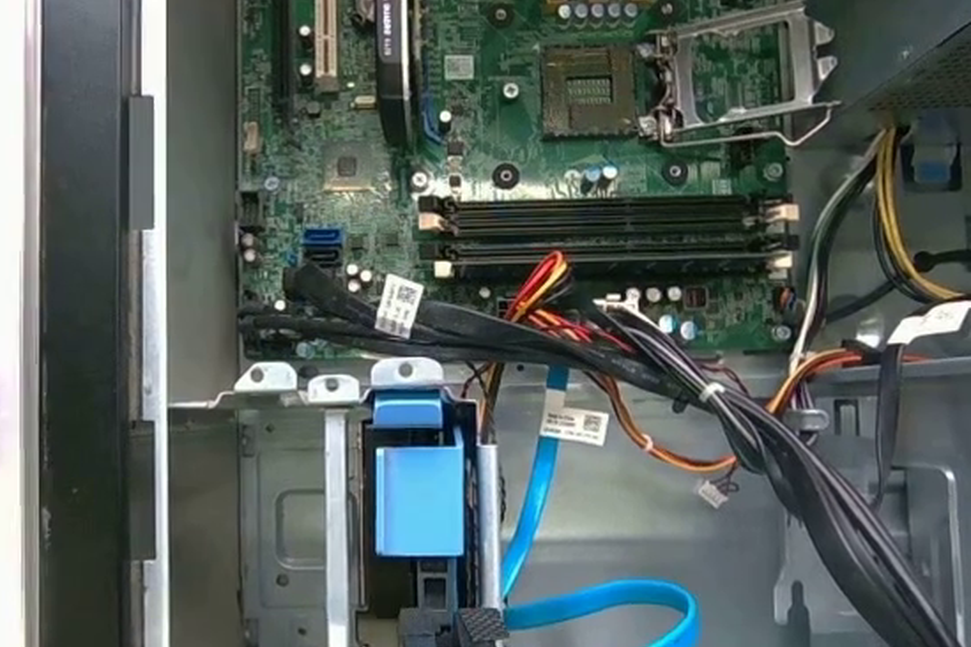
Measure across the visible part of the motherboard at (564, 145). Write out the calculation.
Actual size ≈ 24.2 cm
Endpoints: (241, 145), (784, 145)
Apparent size = 784 - 241 = 543 px
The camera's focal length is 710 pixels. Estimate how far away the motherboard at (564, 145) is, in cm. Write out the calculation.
Depth = focal length × actual size / apparent size = 710 × 24.2 / 543 = 31.6 cm
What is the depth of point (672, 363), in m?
0.248
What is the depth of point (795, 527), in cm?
26.1
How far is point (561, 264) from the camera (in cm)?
24.9
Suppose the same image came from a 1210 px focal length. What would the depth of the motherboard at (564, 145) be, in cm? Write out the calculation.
Depth = focal length × actual size / apparent size = 1210 × 24.2 / 543 = 53.9 cm
